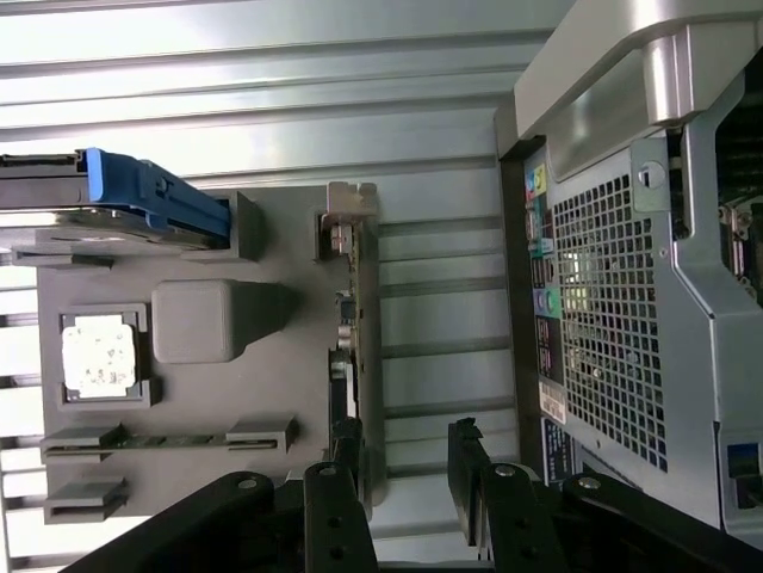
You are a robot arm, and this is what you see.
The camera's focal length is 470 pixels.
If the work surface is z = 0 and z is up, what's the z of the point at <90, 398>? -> 1.5 centimeters
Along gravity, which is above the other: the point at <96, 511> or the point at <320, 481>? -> the point at <320, 481>
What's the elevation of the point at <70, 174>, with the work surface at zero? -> 15.5 centimeters
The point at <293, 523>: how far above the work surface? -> 20.6 centimeters
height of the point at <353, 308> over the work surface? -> 7.8 centimeters
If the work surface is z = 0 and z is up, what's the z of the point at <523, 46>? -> 0.0 centimeters
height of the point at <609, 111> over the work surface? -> 12.1 centimeters
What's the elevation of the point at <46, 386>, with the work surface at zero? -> 0.0 centimeters
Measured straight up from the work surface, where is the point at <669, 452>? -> 13.9 centimeters
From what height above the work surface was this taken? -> 30.4 centimeters
